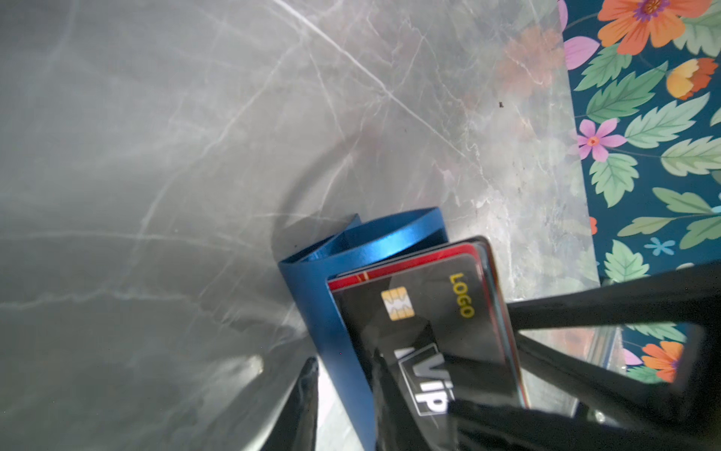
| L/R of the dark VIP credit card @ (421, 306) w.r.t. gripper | right |
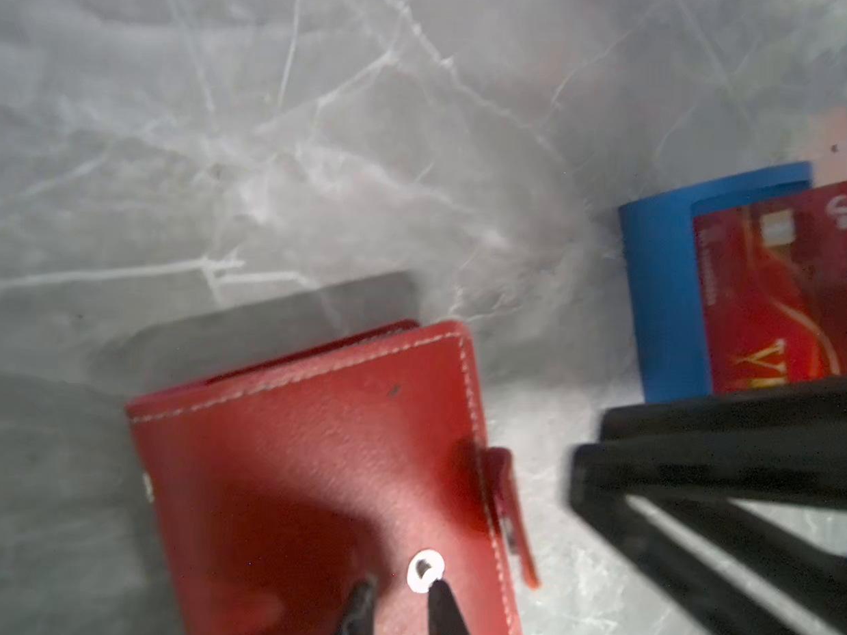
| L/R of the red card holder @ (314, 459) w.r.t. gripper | left |
